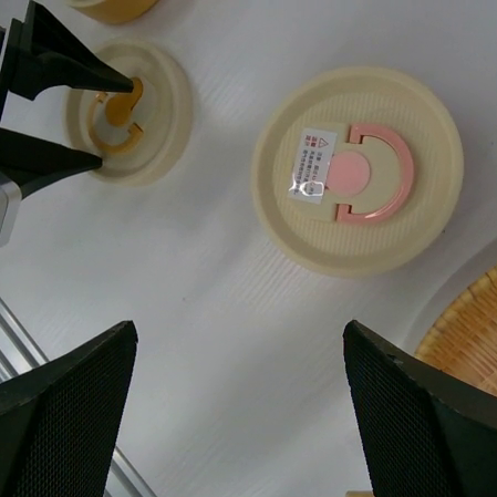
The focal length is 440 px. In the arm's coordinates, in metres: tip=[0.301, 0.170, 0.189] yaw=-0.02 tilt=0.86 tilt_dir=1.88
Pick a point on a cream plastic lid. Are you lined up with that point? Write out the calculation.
Cream plastic lid: pixel (396, 166)
Going straight down, the gripper lands at: (325, 281)
Offset right in the picture: about 0.048 m
Offset up in the picture: about 0.069 m
Picture right, in the arm's axes = (cos(yaw), sin(yaw)) = (cos(-0.02), sin(-0.02)) = (1.000, -0.020)
Picture up, in the arm's axes = (-sin(yaw), cos(yaw)) = (0.020, 1.000)
Move = offset right * picture right + offset up * picture up = 0.048 * (1.000, -0.020) + 0.069 * (0.020, 1.000) = (0.049, 0.068) m
Goal = tip + move = (0.301, 0.170) + (0.049, 0.068) = (0.350, 0.238) m
Length of the move = sqrt(0.049^2 + 0.068^2) = 0.084 m
Lined up (within 0.02 m)? 0.084 >= 0.02, so no
